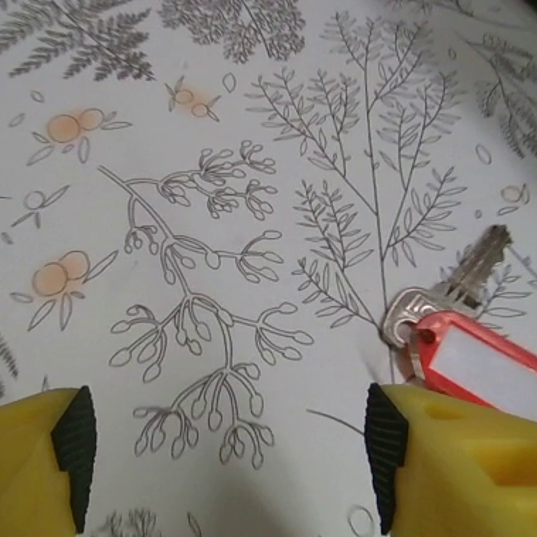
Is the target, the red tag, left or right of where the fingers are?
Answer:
right
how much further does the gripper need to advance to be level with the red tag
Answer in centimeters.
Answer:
4.1
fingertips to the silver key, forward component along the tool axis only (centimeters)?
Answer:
5.9
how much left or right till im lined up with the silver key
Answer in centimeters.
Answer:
right: 6.5
